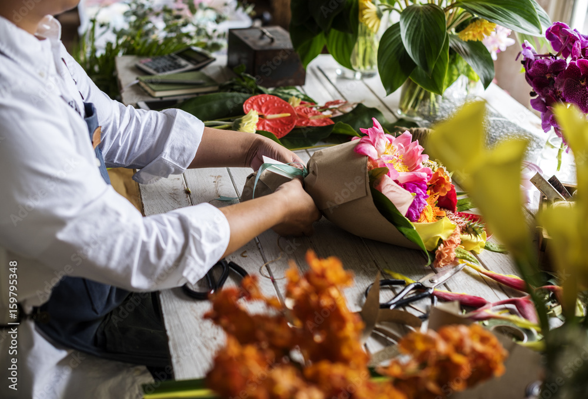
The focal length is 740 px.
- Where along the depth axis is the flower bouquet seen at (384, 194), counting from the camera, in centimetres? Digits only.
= 111
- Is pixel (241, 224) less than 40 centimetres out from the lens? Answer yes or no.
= No
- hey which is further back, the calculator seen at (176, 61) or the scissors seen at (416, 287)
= calculator
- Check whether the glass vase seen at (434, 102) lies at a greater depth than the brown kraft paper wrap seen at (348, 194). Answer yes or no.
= Yes
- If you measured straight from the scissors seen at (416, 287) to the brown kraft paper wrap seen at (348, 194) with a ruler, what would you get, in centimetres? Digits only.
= 17
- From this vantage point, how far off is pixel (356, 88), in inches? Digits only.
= 69
